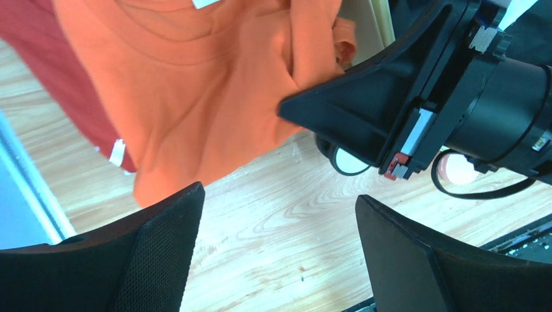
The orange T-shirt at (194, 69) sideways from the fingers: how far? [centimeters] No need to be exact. Maybe 8 cm left.
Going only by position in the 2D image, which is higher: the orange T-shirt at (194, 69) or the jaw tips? In the 2D image, the orange T-shirt at (194, 69) appears higher than the jaw tips.
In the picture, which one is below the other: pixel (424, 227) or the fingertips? In the picture, pixel (424, 227) is below the fingertips.
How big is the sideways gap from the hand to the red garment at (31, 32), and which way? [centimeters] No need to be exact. Looks like 22 cm left.
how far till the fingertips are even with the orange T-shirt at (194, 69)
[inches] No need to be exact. 6 in more.
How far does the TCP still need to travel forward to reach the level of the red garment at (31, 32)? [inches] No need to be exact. Approximately 6 in.
